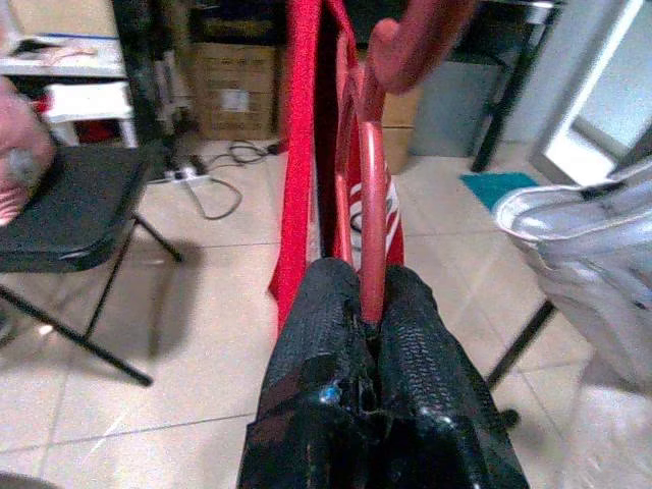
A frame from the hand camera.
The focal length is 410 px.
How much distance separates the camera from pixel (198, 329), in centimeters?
102.7 centimeters
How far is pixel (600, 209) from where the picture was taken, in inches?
17.4 inches
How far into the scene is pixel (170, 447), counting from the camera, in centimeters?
82.0 centimeters
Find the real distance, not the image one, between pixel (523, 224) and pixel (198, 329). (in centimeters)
82.0 centimeters
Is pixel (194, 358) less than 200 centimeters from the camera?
Yes
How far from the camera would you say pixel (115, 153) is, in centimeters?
95.7 centimeters
